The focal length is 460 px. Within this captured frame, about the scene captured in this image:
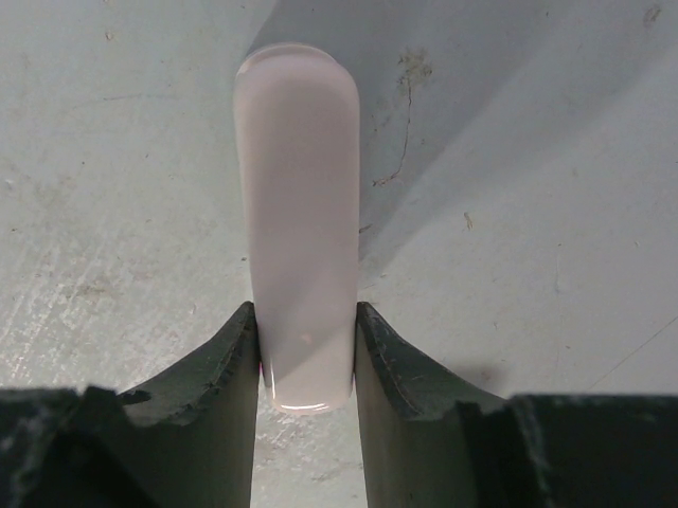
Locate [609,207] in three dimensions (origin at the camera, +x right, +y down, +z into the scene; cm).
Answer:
(9.8, -1.7, 17.1)

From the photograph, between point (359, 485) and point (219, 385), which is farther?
point (359, 485)

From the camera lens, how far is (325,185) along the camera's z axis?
0.354 feet

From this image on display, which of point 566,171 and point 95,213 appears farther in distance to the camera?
point 566,171

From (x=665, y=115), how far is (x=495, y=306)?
8.6cm

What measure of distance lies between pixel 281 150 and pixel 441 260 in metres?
0.09

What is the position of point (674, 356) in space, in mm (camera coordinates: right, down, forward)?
(158, 48, 224)

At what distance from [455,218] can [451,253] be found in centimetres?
1.5

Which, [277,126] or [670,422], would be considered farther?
[277,126]

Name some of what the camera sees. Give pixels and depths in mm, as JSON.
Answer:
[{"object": "stapler", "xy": [299, 191], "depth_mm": 108}]

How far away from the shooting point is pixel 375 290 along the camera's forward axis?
0.17 metres

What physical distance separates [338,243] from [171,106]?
0.06 metres

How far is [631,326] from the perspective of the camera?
20.8cm

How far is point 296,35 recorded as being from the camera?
0.12 metres

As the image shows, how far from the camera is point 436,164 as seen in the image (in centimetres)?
14.9

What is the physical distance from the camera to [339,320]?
0.13 metres

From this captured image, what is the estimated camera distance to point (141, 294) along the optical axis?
15.5 cm

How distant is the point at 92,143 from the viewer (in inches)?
4.96
